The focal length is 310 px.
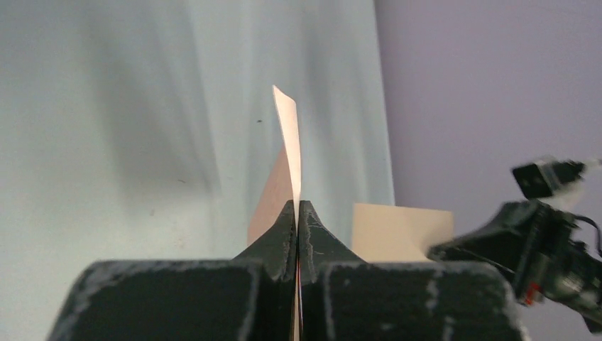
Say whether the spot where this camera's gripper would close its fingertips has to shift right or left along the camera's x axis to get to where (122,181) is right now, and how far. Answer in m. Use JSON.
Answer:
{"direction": "left", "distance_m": 0.135}

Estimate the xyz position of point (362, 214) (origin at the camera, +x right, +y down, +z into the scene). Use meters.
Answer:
(0.061, 0.044, 0.314)

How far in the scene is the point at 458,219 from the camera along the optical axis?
0.72 meters

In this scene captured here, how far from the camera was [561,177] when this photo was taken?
31.6 cm

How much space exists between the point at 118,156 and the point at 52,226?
0.06 metres

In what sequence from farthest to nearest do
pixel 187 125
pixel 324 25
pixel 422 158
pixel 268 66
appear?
pixel 422 158
pixel 324 25
pixel 268 66
pixel 187 125

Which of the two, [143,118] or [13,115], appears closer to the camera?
[13,115]

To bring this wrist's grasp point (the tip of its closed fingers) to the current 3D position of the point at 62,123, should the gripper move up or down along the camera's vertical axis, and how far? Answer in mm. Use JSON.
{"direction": "up", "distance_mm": 51}

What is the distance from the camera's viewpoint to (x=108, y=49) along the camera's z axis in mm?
229

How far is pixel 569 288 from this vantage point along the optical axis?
0.28m

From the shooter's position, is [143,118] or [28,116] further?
[143,118]

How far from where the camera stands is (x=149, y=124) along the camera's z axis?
25.0 centimetres

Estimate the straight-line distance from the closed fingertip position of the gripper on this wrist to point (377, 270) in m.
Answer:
0.12

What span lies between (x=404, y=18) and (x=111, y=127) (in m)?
0.77

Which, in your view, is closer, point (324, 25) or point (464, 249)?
point (464, 249)

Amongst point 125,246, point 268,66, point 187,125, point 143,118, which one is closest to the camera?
point 125,246

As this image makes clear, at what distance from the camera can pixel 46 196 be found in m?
0.19

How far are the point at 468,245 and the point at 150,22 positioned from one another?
361 mm

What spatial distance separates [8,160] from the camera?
178mm

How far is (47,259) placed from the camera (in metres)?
0.19

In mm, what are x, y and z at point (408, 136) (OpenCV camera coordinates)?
(269, -87, 780)

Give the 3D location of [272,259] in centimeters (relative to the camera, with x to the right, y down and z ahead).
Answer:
(-0.8, 2.3, 8.0)

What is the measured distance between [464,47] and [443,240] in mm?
572

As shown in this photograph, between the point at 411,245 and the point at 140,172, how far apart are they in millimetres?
261

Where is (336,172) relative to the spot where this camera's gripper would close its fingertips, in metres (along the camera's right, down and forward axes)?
(0.055, -0.016, 0.349)

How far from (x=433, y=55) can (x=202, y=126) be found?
2.144 feet

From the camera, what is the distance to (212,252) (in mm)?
289
